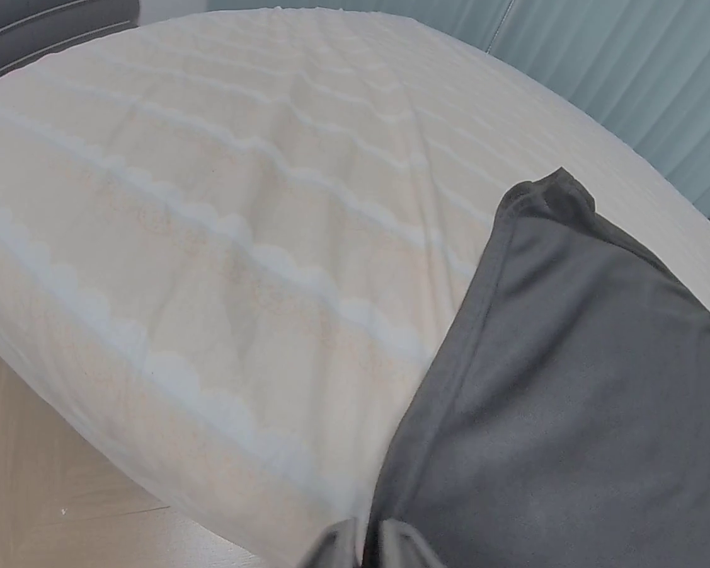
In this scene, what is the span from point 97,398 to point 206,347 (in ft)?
0.194

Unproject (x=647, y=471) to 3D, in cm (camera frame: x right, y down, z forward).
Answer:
(17.4, 9.9, 12.8)

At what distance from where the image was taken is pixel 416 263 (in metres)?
0.192

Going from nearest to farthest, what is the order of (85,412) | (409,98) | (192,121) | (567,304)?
1. (85,412)
2. (567,304)
3. (192,121)
4. (409,98)

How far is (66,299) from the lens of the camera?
12.9cm

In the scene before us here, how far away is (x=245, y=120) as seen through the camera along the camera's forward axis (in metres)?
0.251

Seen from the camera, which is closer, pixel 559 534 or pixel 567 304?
pixel 559 534

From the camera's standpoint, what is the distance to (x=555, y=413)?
0.467 ft

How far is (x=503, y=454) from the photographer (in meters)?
0.123

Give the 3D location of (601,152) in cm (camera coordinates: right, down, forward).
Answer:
(53.0, -31.6, 61.0)

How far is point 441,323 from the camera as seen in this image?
16.8 centimetres

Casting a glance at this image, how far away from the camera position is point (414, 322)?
165 millimetres

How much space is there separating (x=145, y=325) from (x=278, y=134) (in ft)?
0.581

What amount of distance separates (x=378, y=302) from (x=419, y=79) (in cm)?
43.3

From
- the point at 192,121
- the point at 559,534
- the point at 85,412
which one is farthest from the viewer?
the point at 192,121

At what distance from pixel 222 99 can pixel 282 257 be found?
20.0 cm

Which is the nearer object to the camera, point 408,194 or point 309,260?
point 309,260

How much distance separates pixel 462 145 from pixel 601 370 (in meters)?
0.255

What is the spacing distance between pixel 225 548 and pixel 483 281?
508 mm

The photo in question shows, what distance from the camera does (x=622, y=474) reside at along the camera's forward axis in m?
0.126

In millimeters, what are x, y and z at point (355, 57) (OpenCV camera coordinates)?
(-1, -328, 441)

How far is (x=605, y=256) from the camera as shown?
268 mm
